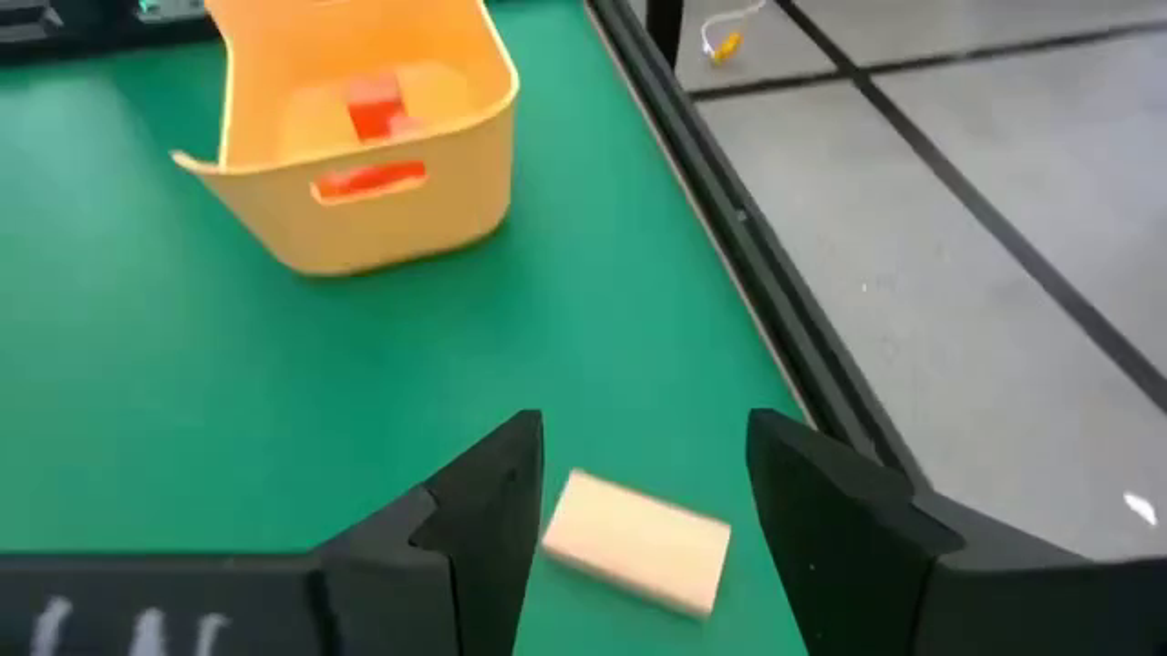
How far away does the tan block sit from the point where this was shot? Roughly is fine. Spell it out.
twenty centimetres
Am I right that the tan block is wider than 5 centimetres? Yes or no?
no
How far does the tan block extend at its longest? Roughly is fine. Spell it out.
six centimetres
